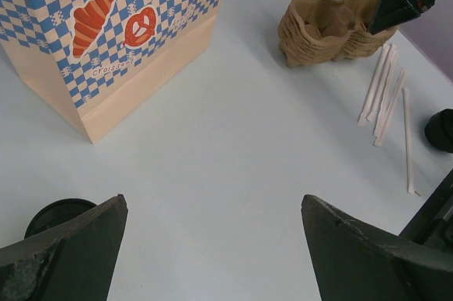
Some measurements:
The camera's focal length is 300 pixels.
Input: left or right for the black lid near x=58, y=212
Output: left
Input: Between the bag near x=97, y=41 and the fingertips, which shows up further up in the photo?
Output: the bag near x=97, y=41
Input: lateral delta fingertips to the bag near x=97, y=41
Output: 11.9 cm to the left
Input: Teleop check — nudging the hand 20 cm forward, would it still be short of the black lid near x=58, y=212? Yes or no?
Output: no
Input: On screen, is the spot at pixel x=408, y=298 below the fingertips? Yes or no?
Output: yes
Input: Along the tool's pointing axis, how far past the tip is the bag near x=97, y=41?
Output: 21.5 cm
